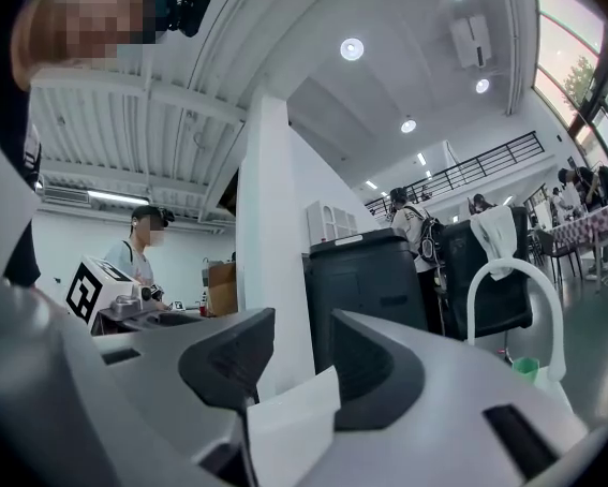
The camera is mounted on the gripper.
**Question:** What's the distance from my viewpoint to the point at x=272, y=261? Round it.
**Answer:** About 73 centimetres.

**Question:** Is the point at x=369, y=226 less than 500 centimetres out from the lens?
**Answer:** Yes.

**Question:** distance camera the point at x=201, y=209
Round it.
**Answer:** About 294 centimetres.

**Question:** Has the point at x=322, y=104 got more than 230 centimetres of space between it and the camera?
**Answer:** Yes.

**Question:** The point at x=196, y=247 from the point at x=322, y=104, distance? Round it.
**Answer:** About 493 centimetres.

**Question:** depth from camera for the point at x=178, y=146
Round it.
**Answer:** About 161 centimetres.

